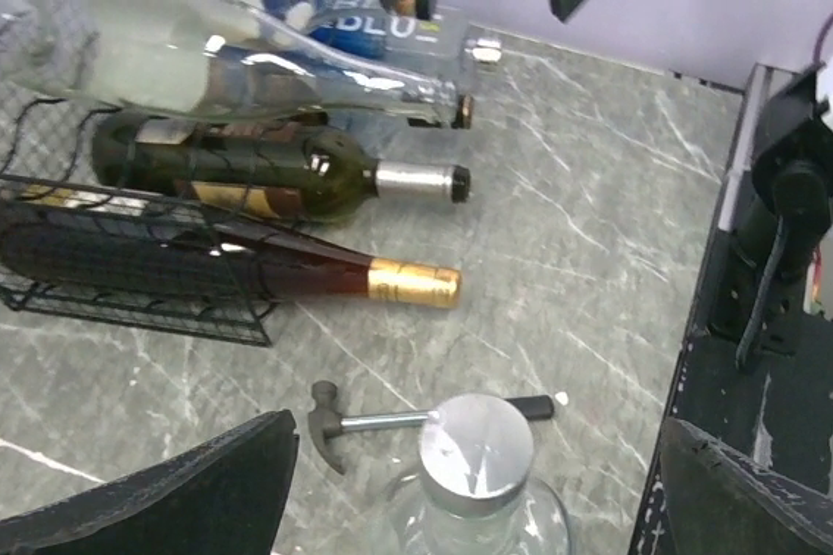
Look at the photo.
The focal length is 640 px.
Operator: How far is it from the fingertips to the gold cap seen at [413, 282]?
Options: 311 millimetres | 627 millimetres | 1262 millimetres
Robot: 311 millimetres
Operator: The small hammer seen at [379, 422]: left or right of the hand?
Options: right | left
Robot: left
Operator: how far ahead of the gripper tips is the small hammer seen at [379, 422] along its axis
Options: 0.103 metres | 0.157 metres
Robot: 0.157 metres
